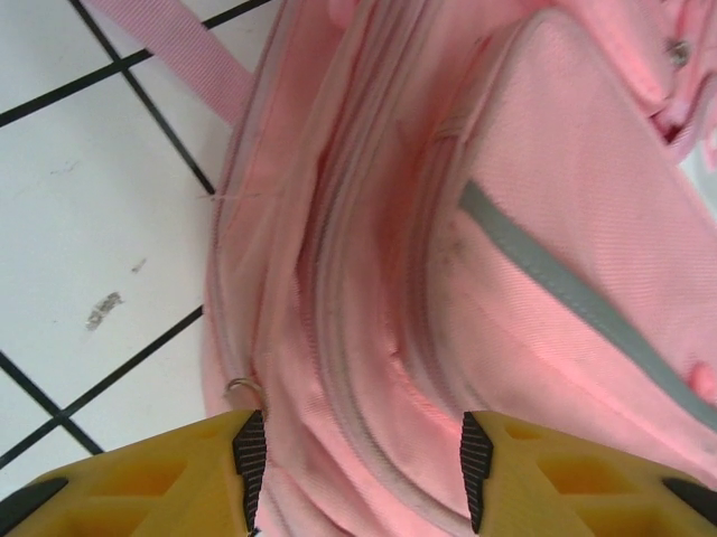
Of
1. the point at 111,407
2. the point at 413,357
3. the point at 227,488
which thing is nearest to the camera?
the point at 227,488

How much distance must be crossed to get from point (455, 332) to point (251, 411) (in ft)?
0.23

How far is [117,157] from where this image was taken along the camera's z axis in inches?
6.99

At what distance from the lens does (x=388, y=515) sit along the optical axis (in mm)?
156

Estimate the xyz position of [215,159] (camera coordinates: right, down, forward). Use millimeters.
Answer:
(-63, -50, 196)

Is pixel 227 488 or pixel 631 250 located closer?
pixel 227 488

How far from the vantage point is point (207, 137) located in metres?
0.20

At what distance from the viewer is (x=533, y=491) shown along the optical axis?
0.201ft

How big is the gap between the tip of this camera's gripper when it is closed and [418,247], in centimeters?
6.1

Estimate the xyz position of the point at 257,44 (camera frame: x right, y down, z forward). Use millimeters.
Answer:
(-46, -105, 204)

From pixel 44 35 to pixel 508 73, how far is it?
16.9cm

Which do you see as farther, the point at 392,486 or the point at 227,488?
the point at 392,486

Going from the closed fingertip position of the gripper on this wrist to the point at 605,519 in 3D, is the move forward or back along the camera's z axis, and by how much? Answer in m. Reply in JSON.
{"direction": "back", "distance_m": 0.035}

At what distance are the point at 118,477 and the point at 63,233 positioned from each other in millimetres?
137

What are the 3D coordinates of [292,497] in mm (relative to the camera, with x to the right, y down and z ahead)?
(-23, 81, 157)

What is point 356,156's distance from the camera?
13.6 centimetres

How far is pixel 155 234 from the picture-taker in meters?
0.18

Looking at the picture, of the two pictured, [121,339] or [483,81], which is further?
[121,339]

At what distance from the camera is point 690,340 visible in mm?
206

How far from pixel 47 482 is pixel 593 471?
83 mm

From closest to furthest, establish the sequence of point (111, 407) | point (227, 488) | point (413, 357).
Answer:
point (227, 488) < point (413, 357) < point (111, 407)

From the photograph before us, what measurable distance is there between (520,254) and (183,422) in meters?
0.15

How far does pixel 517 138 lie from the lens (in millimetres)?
141

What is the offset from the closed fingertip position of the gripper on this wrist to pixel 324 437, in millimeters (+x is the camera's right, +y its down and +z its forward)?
(-12, 20, 49)

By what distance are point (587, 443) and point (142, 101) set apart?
7.64 inches

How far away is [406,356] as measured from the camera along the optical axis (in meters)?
0.14

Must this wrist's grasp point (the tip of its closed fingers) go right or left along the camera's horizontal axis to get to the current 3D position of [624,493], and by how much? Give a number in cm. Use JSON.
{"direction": "right", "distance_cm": 3.6}
